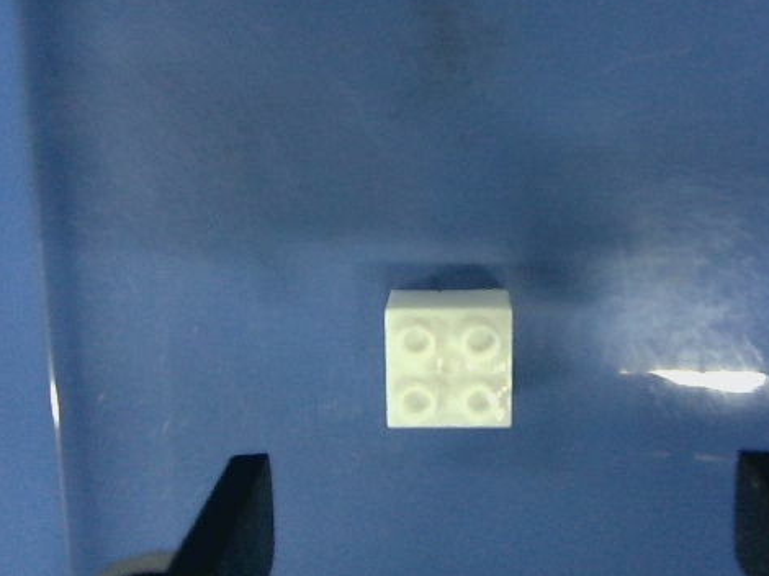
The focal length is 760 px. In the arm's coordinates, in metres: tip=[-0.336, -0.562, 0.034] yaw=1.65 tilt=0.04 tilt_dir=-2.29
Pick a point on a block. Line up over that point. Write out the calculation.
Block: at (449, 339)
Spot straight below the gripper: (500, 405)
Offset right in the picture ≈ -0.013 m
Offset up in the picture ≈ 0.017 m
Picture right, in the arm's axes = (cos(yaw), sin(yaw)) = (cos(1.65), sin(1.65)) = (-0.079, 0.997)
Picture up, in the arm's axes = (-sin(yaw), cos(yaw)) = (-0.997, -0.079)
Move = offset right × picture right + offset up × picture up = -0.013 × (-0.079, 0.997) + 0.017 × (-0.997, -0.079) = (-0.016, -0.014) m
New position = tip + move = (-0.336, -0.562) + (-0.016, -0.014) = (-0.352, -0.576) m
Distance to move = √((-0.016)² + (-0.014)²) = 0.021 m
Lined up to begin with (within 0.02 m)? 0.021 ≥ 0.02, so no
